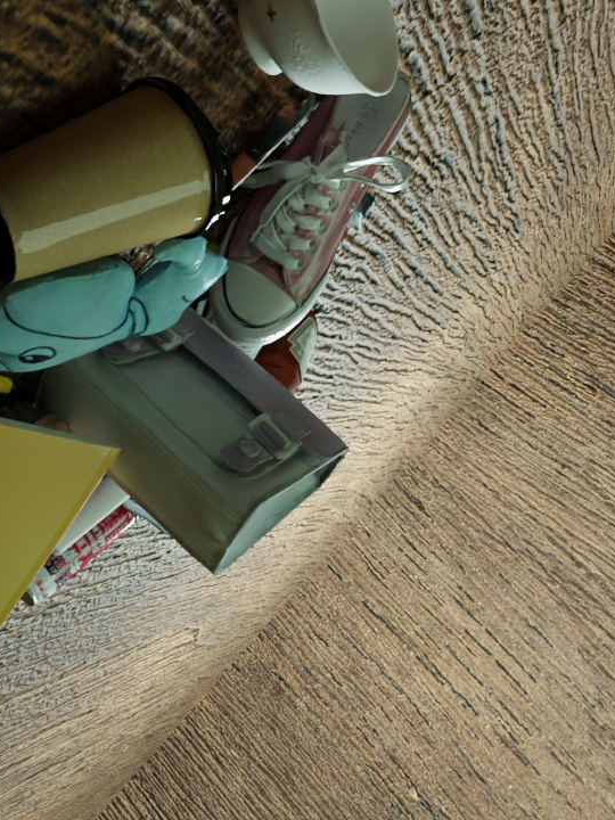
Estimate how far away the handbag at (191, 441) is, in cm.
78.0
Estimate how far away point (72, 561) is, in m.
0.976
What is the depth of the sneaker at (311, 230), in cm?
77.5
